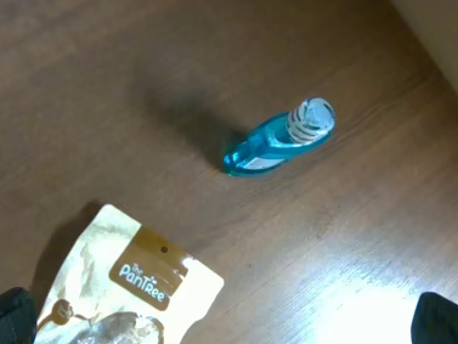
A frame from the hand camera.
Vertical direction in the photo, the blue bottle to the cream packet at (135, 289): down.
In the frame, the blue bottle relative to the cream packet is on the right.
